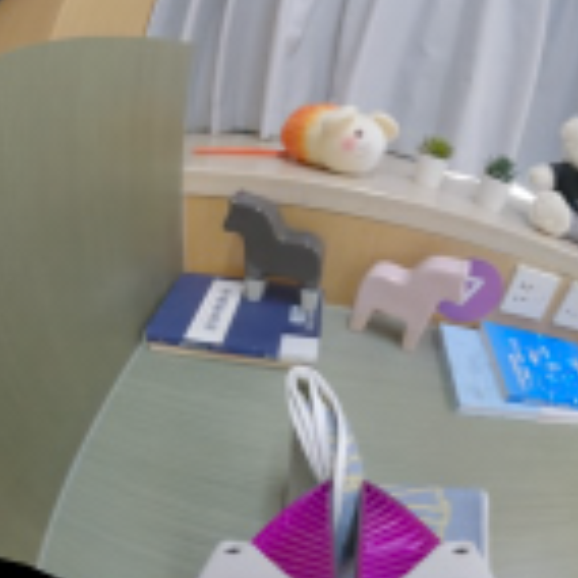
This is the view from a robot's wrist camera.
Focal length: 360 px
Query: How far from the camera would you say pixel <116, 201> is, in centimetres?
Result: 35.3 cm
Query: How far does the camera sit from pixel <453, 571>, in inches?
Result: 2.6 in
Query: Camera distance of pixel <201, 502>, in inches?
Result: 11.4 in
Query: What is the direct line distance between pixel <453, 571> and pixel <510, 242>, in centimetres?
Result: 51.3 cm
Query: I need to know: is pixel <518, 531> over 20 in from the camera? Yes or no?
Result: No
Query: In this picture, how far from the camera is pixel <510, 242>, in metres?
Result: 0.460 m
